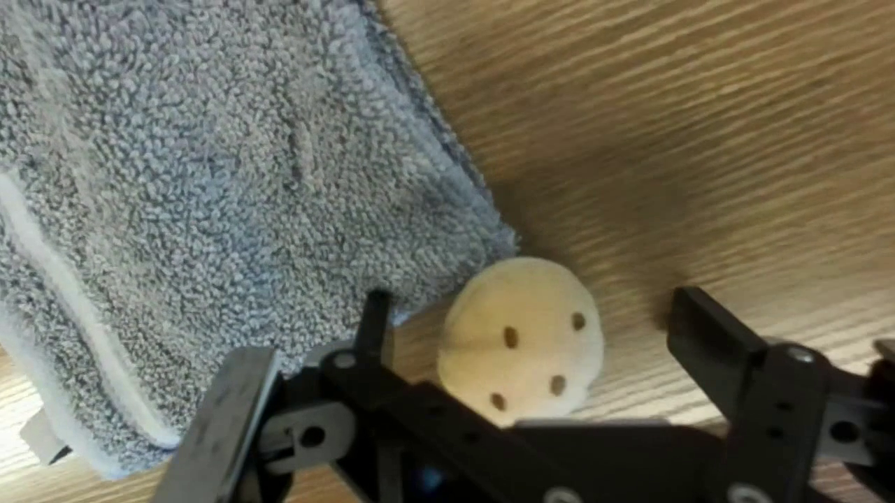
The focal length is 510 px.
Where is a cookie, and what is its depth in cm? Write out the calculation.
Pixel: (521, 336)
Edges: (450, 308), (598, 377)
Span in pixels = √((598 - 450)² + (377 - 308)²) = 163 px
Actual span ≈ 4.9 cm
Depth = focal length × actual span / span in pixels = 510 × 4.9 / 163 = 15.3 cm
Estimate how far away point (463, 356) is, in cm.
15.3
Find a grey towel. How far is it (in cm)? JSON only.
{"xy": [210, 175], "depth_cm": 15.7}
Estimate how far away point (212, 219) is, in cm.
16.1
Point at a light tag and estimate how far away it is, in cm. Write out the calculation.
Pixel: (45, 437)
Edges: (29, 418), (58, 461)
Span in pixels = √((58 - 29)² + (461 - 418)²) = 52 px
Actual span ≈ 2.0 cm
Depth = focal length × actual span / span in pixels = 510 × 2.0 / 52 = 19.6 cm
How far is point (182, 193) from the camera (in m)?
0.16
